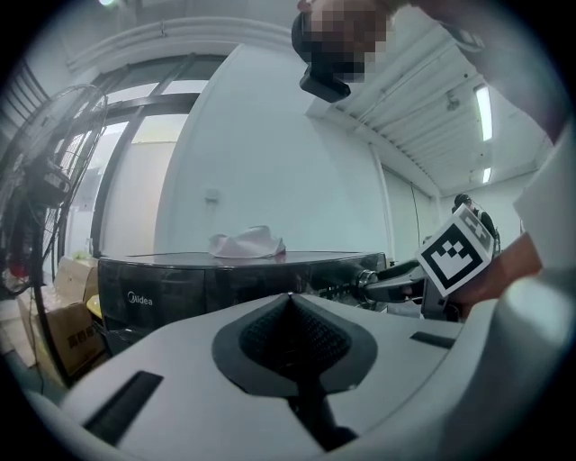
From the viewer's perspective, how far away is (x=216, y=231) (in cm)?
88.9

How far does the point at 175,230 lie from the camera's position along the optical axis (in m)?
0.784

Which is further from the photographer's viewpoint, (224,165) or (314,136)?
(314,136)

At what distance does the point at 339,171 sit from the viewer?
1431 mm

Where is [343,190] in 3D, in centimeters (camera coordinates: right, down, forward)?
(60.8, -42.3, 140.0)

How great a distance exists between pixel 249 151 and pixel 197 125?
566 mm

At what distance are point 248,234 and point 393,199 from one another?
286.2 cm

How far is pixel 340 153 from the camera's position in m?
1.498

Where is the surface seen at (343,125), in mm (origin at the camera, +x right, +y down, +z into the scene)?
(796, -1486, 1599)

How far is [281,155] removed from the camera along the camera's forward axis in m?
1.168

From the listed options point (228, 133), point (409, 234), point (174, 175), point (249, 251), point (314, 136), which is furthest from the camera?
point (409, 234)

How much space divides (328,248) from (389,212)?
1303 millimetres

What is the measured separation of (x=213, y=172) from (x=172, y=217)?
0.452 metres

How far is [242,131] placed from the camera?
1.061 meters

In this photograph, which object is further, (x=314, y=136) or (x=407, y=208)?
(x=407, y=208)

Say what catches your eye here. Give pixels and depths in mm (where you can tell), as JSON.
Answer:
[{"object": "standing fan", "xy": [45, 179]}, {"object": "machine", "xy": [171, 289]}, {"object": "crumpled cloth", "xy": [248, 240], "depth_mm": 320}]

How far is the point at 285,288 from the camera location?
0.485 ft

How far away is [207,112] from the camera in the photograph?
3.139 feet
